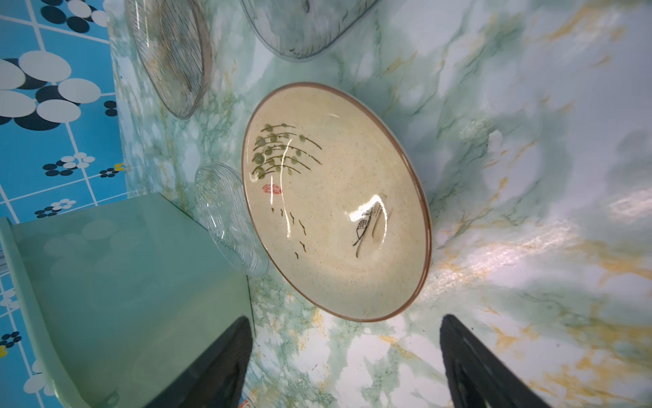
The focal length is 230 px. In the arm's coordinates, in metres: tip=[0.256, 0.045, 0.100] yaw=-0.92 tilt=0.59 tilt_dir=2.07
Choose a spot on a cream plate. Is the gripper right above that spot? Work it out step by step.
Cream plate: pixel (336, 203)
Where the gripper would land: (402, 244)
Gap right in the picture ≈ -0.061 m
Gap up in the picture ≈ 0.010 m
Picture right, in the arm's axes = (cos(yaw), sin(yaw)) = (cos(-0.92), sin(-0.92)) = (0.606, -0.796)
Picture up, in the arm's axes = (-sin(yaw), cos(yaw)) = (0.796, 0.606)
Move = gap right × picture right + gap up × picture up = -0.061 × (0.606, -0.796) + 0.010 × (0.796, 0.606) = (-0.029, 0.055) m
Goal = tip + move = (0.256, 0.045) + (-0.029, 0.055) = (0.227, 0.100) m
Length of the move = √((-0.029)² + 0.055²) = 0.062 m
Lined up (within 0.02 m)? 0.062 ≥ 0.02, so no
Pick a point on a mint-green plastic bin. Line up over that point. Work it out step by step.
Mint-green plastic bin: pixel (132, 292)
Where the gripper would land: (402, 244)
Gap right in the picture ≈ -0.265 m
Gap up in the picture ≈ -0.104 m
Picture right, in the arm's axes = (cos(yaw), sin(yaw)) = (cos(-0.92), sin(-0.92)) = (0.606, -0.796)
Picture up, in the arm's axes = (-sin(yaw), cos(yaw)) = (0.796, 0.606)
Move = gap right × picture right + gap up × picture up = -0.265 × (0.606, -0.796) + (-0.104) × (0.796, 0.606) = (-0.243, 0.148) m
Goal = tip + move = (0.256, 0.045) + (-0.243, 0.148) = (0.013, 0.193) m
Length of the move = √((-0.243)² + 0.148²) = 0.285 m
Already lined up (within 0.02 m)? 0.285 ≥ 0.02, so no
